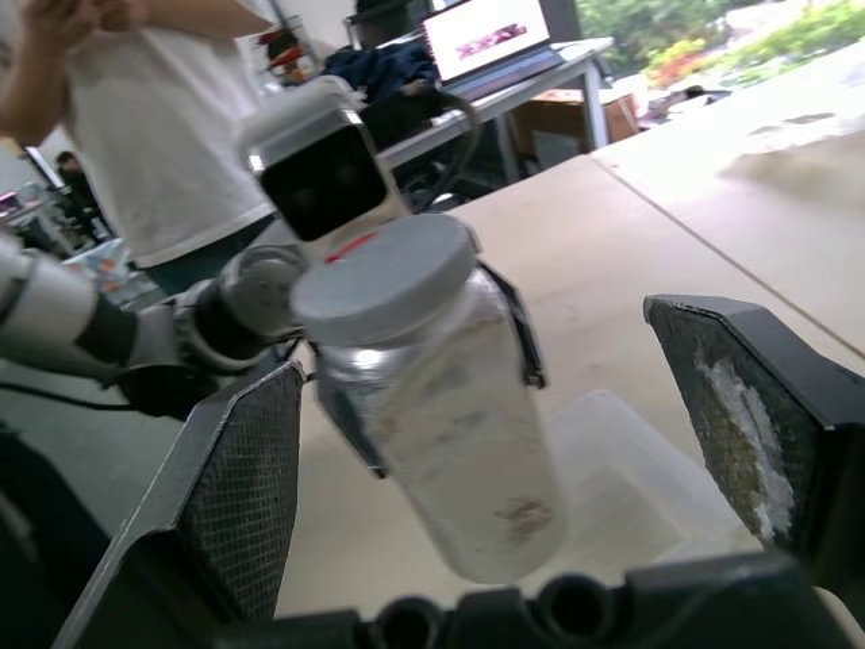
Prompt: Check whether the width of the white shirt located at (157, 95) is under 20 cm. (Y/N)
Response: N

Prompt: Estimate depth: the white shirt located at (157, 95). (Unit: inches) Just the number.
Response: 37.3

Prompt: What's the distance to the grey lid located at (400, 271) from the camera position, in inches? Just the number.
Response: 4.9

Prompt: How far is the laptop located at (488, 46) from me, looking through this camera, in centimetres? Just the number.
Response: 150.7

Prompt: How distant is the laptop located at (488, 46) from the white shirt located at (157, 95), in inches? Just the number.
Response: 37.5

